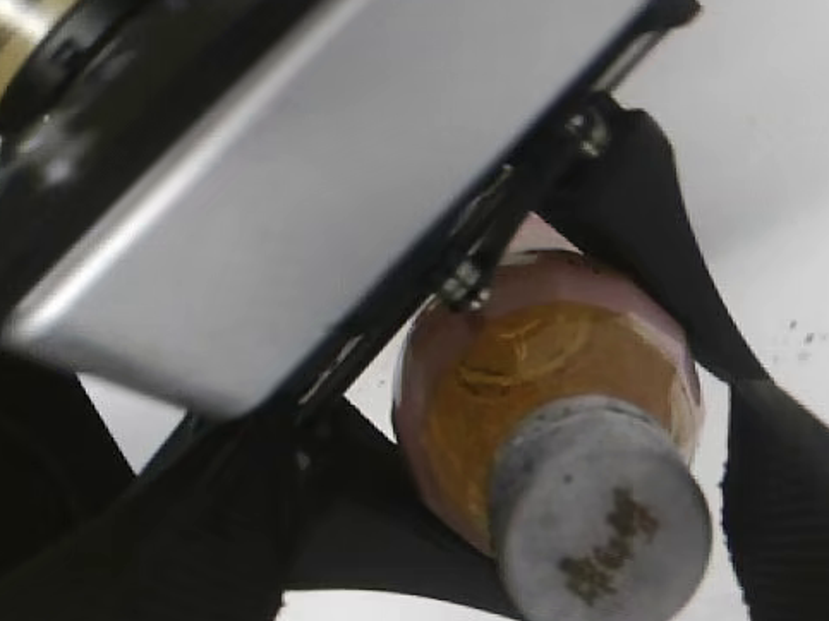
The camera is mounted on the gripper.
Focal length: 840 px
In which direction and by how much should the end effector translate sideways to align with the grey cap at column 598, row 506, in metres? right: 0.011
